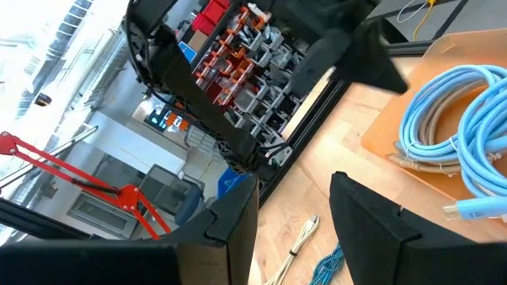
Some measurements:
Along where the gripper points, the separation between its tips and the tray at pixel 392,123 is 34 centimeters.
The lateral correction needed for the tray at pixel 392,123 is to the right.
